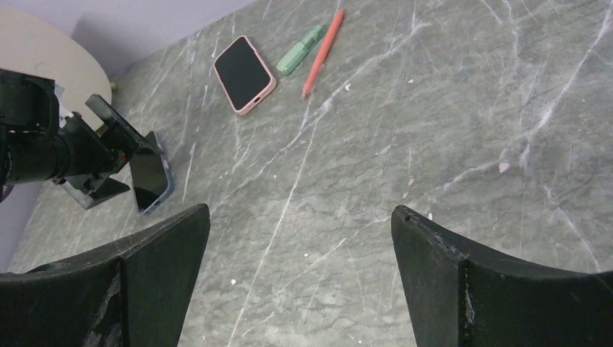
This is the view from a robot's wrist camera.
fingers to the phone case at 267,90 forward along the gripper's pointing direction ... 11 inches
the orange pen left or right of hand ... right
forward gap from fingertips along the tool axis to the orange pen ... 13 inches
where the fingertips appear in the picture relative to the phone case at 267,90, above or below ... below
